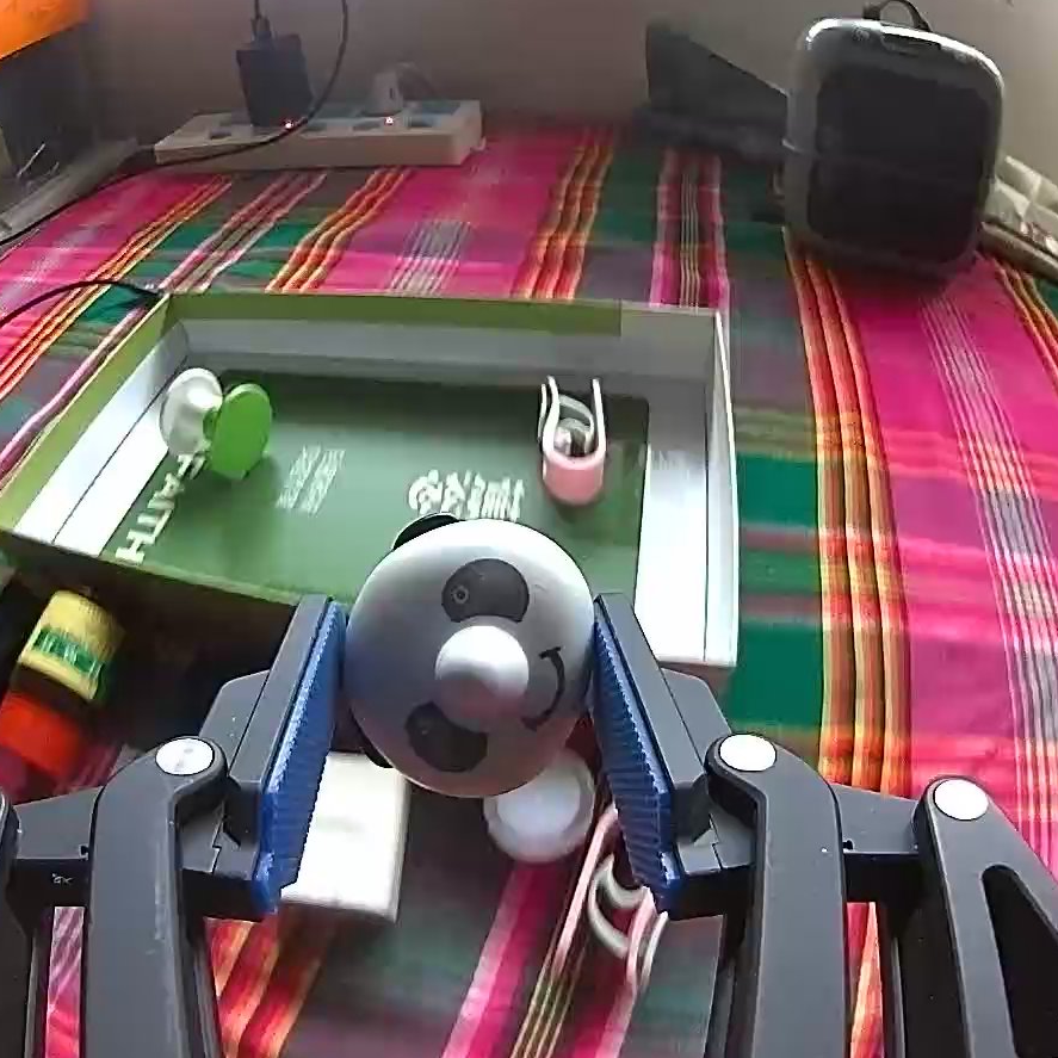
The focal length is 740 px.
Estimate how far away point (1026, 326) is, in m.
0.310
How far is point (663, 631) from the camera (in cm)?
20.8
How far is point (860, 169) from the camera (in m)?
0.317
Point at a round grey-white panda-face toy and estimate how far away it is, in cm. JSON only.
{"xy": [470, 629], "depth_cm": 10.7}
